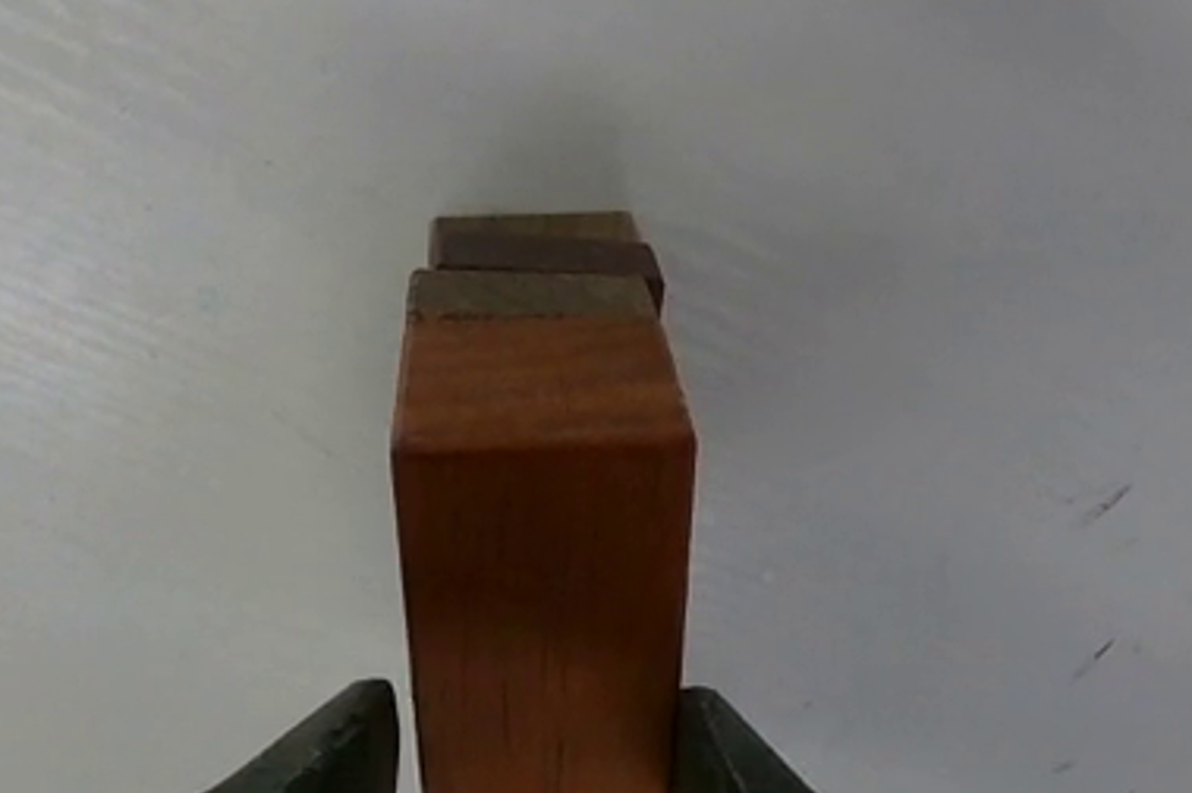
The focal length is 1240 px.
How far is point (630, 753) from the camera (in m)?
0.142
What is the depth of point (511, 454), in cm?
12.0
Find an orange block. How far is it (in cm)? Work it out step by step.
Location: (542, 596)
Endpoints: (400, 544), (689, 535)
Size in the image = sqrt((689 - 400)^2 + (544 - 535)^2) = 289 px
Physical size ≈ 2.9 cm
Distance = focal length * physical size / size in the image = 1240 * 2.9 / 289 = 12.4 cm
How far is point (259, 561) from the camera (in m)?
0.210
